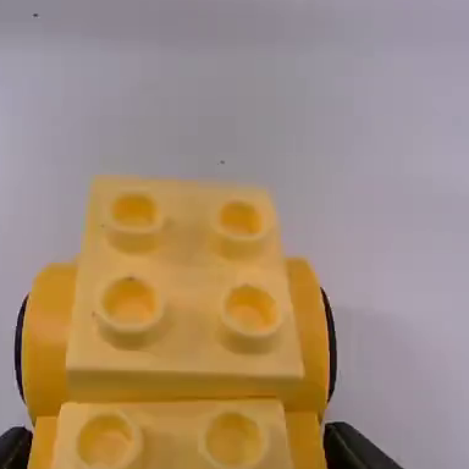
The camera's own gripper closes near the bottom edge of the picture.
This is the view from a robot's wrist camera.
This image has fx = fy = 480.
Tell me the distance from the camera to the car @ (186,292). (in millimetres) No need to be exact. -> 75 mm.
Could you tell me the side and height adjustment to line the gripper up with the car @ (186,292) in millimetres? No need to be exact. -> 0 mm to the right / 38 mm up.
